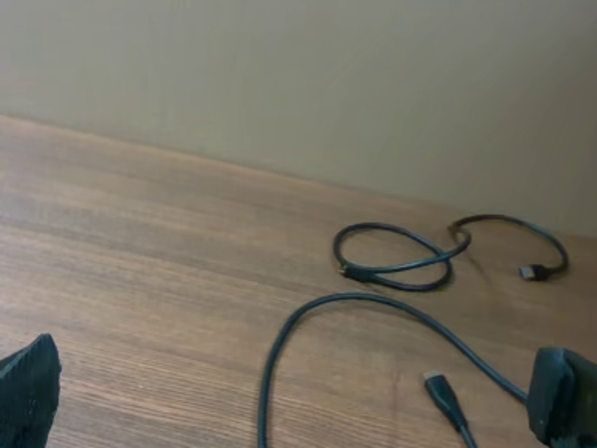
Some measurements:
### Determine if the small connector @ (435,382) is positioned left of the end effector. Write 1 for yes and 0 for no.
0

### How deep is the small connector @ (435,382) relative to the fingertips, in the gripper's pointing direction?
~19.1 centimetres

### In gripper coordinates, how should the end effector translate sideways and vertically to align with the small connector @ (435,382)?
right: 9.3 centimetres, down: 19.7 centimetres

